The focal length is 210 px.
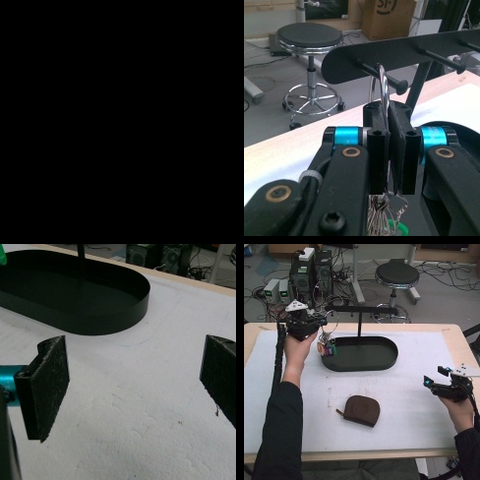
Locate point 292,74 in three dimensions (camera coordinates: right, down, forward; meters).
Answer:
(-0.549, -0.347, 1.704)

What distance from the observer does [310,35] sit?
3.254ft

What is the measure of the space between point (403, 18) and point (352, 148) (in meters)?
2.604

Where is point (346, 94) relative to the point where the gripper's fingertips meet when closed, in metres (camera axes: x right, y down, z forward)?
(-0.122, -0.176, 1.452)

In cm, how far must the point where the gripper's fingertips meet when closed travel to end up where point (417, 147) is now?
3.2

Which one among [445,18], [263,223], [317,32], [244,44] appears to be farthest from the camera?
[244,44]

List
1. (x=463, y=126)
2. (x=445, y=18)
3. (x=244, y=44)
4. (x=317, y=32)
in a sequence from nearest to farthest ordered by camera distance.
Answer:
(x=463, y=126)
(x=317, y=32)
(x=445, y=18)
(x=244, y=44)

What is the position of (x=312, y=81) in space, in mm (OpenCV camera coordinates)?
(-275, -205, 1195)

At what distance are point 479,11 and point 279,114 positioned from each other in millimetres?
3581

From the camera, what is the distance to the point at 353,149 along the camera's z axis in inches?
3.09

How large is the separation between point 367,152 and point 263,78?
5.682 feet

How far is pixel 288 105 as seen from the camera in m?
1.292

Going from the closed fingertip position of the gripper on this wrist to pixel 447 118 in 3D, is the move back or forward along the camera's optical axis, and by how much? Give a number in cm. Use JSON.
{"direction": "forward", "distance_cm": 30.6}

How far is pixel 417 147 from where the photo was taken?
0.271ft

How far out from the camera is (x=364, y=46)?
0.454ft

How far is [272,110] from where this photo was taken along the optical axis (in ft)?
4.381

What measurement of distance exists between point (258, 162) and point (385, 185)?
0.258 metres

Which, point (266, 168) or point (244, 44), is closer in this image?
point (266, 168)

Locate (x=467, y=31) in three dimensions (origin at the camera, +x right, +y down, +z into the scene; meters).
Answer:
(0.105, -0.085, 0.208)

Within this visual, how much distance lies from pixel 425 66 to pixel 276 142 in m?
0.251

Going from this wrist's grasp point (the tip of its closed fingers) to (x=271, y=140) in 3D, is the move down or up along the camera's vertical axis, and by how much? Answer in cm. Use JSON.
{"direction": "down", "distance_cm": 2.8}

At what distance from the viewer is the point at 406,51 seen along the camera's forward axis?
168 millimetres

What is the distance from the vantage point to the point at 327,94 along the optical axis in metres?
1.459

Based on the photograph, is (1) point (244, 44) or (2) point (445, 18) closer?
(2) point (445, 18)

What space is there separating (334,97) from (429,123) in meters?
1.135

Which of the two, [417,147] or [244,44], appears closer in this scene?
[417,147]

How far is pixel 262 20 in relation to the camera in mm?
1476
